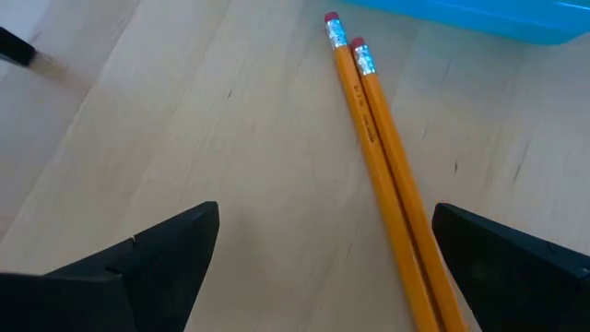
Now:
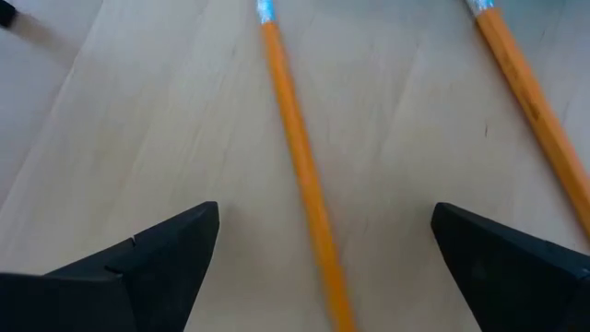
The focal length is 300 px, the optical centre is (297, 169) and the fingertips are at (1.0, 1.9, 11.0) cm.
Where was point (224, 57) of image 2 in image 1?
[221, 99]
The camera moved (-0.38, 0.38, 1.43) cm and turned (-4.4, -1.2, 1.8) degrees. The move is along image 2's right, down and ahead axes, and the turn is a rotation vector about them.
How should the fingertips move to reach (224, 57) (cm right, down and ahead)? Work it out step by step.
In image 1: (221, 99)
Lens distortion: small
Without the rotation = (221, 99) rotated by (4.4, 1.2, -1.8) degrees = (224, 77)
Disparity in y = 77 − 57 = 20 px
Pixels from centre = 77 − 169 = -92 px
Depth = (focal length × move down − pixels from centre × move ahead) / disparity = (300 × 0.38 − (-92) × 1.43) / 20 = (114 − (-131.56)) / 20 = 245.56 / 20 = 12.3 cm
Right of the camera = (x − centre x) × depth / focal length = (224 − 297) × 12.3 / 300 = -3.0 cm
Down from the camera = (y − centre y) × depth / focal length = (57 − 169) × 12.3 / 300 = -4.6 cm
From the fingertips = (right, down, depth) − fingertips = (-3.0, -4.6, 12.3) − (1.0, 1.9, 11.0) = (-4.0, -6.5, 1.3) cm
Between the fingers? no
